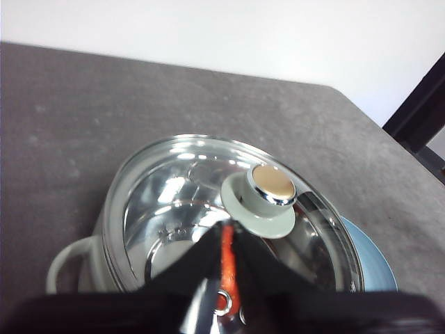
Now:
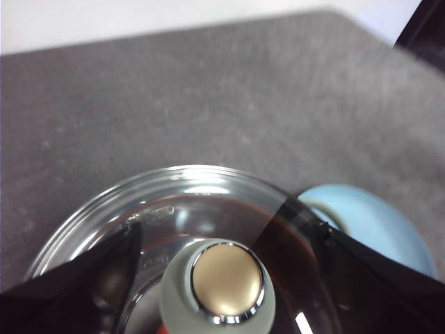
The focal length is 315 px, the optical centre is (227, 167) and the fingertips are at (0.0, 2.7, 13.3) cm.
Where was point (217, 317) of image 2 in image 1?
[267, 198]
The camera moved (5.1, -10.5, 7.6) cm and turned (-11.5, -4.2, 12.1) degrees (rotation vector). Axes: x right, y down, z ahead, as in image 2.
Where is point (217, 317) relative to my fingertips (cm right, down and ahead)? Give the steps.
In image 1: (267, 198)
Lens distortion: small
Corrected for the turn = (267, 198) rotated by (11.5, 4.2, -12.1) degrees = (290, 123)
Parallax in y = 123 - 317 = -194 px
Pixels from centre = 123 - 167 = -44 px
Depth = (focal length * move down - pixels from centre * move ahead) / parallax = (315 * (-10.5) - (-44) * 7.6) / (-194) = (-3307.5 - (-334.4)) / (-194) = -2973.1 / (-194) = 15.3 cm
Right of the camera = (x - centre x) * depth / focal length = (217 - 227) * 15.3 / 315 = -0.5 cm
Down from the camera = (y - centre y) * depth / focal length = (317 - 167) * 15.3 / 315 = 7.3 cm
From the fingertips = (right, down, depth) - fingertips = (-0.5, 7.3, 15.3) - (0.0, 2.7, 13.3) = (-0.5, 4.6, 2.0) cm
If I closed now, would that point be between the fingertips? no
